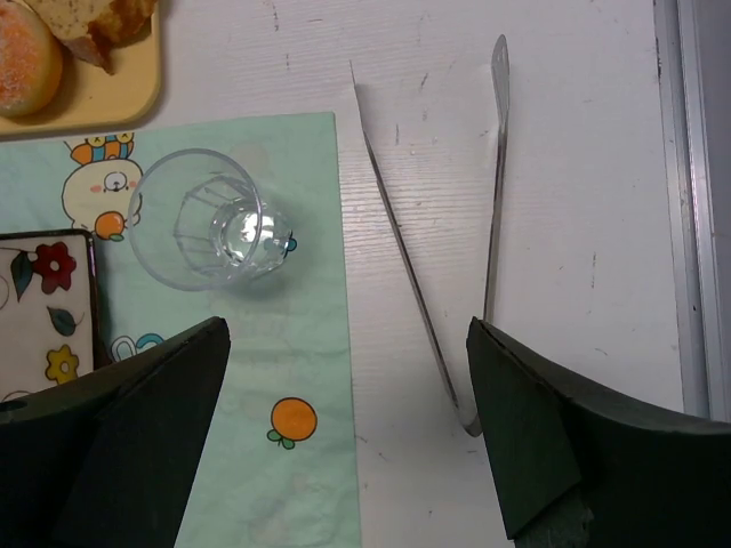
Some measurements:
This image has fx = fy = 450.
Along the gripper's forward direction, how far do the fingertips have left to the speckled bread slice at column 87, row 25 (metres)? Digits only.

0.275

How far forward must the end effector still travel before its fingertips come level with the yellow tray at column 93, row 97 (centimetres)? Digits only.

26.1

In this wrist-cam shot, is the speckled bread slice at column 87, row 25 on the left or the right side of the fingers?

left

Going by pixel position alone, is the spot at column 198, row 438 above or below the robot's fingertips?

below

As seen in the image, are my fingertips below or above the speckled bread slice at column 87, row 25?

below

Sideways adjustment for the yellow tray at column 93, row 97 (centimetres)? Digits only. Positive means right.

-21.8

